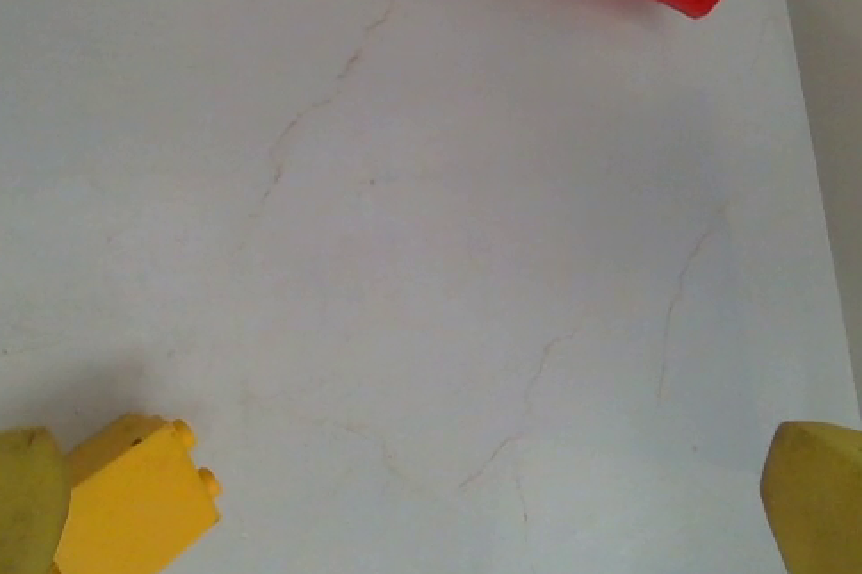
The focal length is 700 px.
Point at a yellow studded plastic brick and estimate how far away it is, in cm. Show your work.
Location: (141, 505)
Endpoints: (74, 452), (168, 563)
Size in the image = √((168 - 74)² + (563 - 452)²) = 145 px
Real size ≈ 4.0 cm
Distance from the camera = focal length · real size / size in the image = 700 · 4.0 / 145 = 19.3 cm
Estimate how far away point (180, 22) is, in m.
0.239
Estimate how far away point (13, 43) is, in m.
0.203
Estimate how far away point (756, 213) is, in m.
0.521
